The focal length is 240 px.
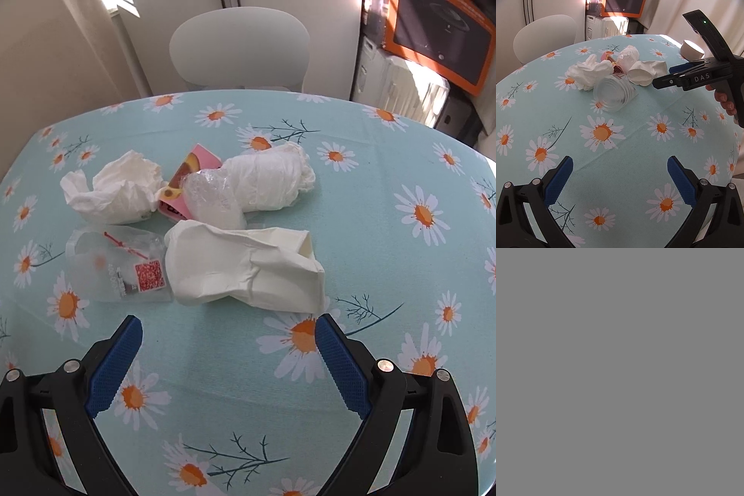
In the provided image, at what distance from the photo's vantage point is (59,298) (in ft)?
0.54

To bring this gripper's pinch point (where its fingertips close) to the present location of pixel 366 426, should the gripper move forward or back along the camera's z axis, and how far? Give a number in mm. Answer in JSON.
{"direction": "back", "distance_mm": 83}

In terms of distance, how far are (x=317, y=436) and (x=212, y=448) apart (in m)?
0.07

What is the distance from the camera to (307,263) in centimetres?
11.7

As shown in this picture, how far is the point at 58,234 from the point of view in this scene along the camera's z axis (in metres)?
0.20

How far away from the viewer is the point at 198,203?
150 millimetres

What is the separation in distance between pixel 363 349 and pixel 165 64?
1259mm

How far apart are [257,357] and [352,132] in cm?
24.0

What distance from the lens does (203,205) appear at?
14.9 cm

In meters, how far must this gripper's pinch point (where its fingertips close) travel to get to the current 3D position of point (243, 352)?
0.03

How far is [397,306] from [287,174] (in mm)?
126

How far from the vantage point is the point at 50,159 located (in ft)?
0.86

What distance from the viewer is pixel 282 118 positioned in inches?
9.18

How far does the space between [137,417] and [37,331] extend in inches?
5.43

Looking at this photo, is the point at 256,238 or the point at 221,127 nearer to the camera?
the point at 256,238

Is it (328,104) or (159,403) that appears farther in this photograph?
(328,104)

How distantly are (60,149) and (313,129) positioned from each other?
1.239 feet

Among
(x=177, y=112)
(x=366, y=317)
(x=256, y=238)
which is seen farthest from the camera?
(x=177, y=112)

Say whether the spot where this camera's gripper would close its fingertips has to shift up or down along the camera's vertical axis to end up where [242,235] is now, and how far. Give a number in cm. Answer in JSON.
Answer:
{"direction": "up", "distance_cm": 4.7}

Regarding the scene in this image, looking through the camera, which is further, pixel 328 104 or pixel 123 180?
pixel 328 104

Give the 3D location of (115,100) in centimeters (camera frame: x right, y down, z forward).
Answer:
(-43.1, -50.6, 58.1)

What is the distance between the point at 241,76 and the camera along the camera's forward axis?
0.56 m

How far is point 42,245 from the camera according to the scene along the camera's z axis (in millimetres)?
192

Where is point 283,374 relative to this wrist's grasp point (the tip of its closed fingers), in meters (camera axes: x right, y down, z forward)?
(0.036, 0.041, 0.008)

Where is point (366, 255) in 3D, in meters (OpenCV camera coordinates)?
(0.091, 0.005, 0.164)

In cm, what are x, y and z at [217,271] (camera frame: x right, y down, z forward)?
(-1.6, 1.2, 12.5)

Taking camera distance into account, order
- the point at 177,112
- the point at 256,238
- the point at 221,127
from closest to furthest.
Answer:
the point at 256,238
the point at 221,127
the point at 177,112
